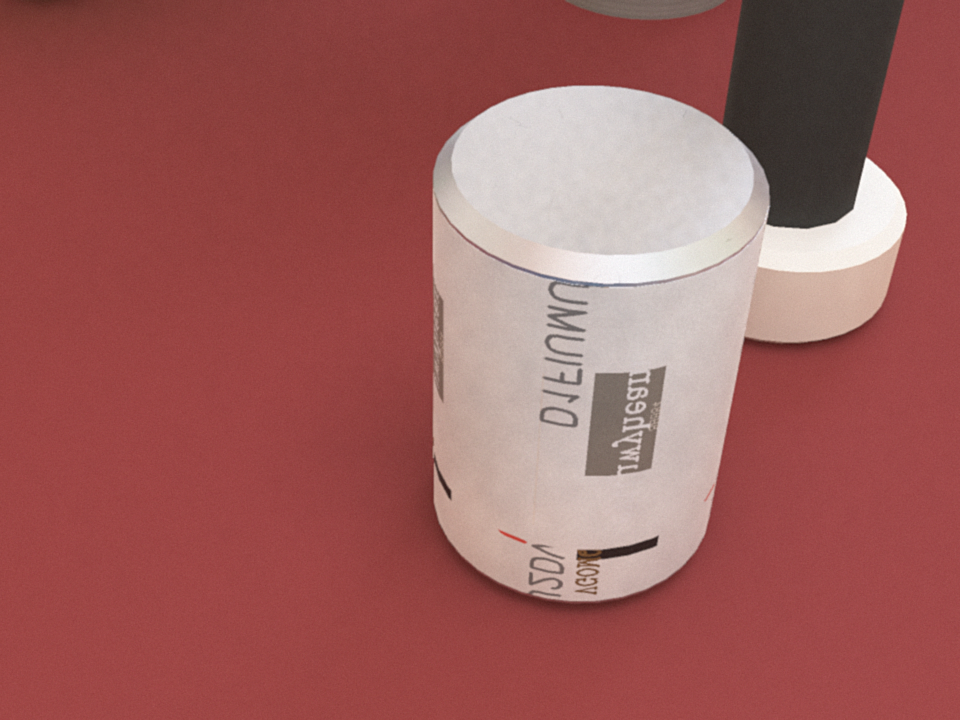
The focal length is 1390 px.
range to the point at [54, 683]:
13.0 in
depth order the point at [727, 211] vs the point at [764, 67] - farther:
the point at [764, 67]
the point at [766, 196] to the can seen at [587, 335] dist:
2.0 in
the can seen at [587, 335] depth (from camera):
11.3 in
